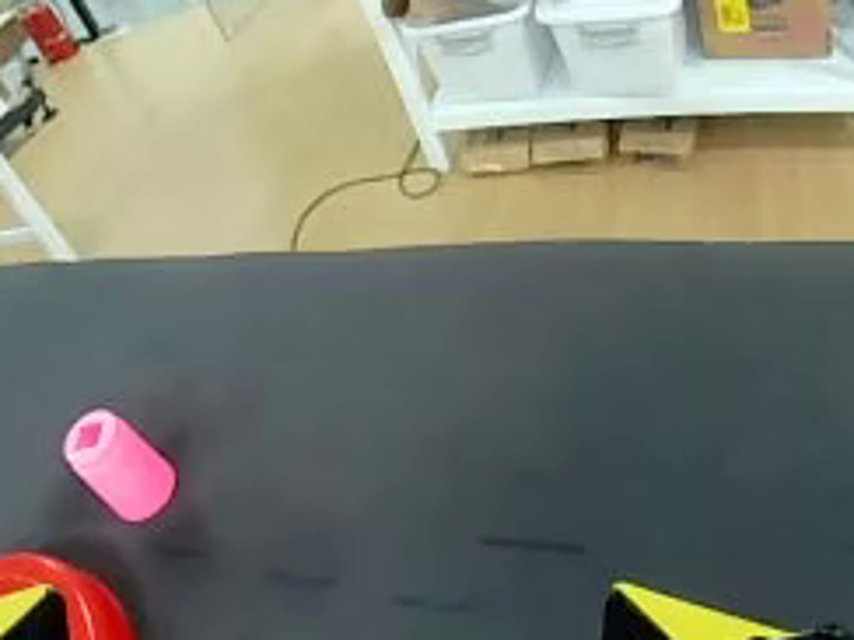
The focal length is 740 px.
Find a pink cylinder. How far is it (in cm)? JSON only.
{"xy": [103, 449], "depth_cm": 35.4}
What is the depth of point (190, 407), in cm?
43.5
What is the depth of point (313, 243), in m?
1.747
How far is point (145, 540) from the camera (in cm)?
37.7
